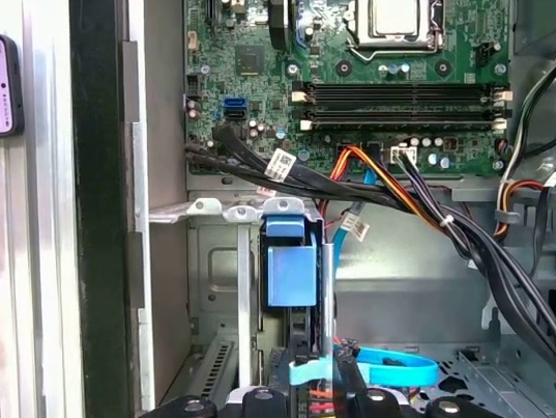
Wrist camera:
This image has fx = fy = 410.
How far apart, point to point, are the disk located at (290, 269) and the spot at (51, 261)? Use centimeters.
25.7
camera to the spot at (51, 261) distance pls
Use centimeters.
34.5
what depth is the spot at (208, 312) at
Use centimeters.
33.7
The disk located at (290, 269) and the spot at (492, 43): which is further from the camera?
spot at (492, 43)
